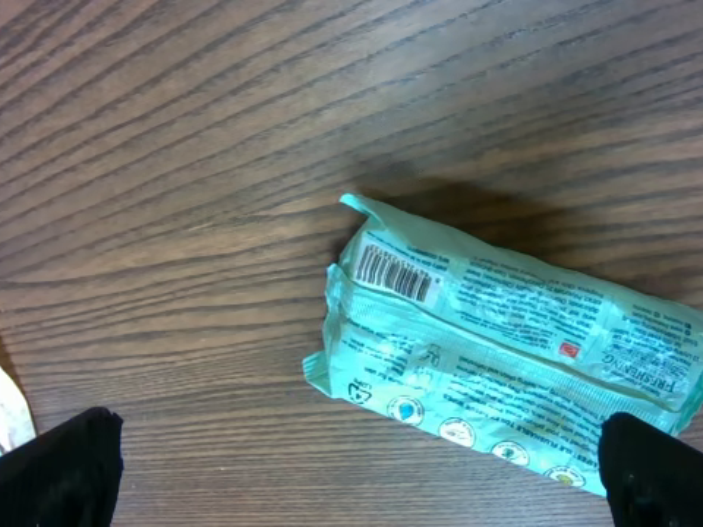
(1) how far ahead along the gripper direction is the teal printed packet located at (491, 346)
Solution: 5.0 cm
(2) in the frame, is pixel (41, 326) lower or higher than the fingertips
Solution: higher
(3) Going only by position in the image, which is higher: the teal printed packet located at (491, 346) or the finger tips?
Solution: the teal printed packet located at (491, 346)
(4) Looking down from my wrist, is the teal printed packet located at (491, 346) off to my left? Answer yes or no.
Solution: no
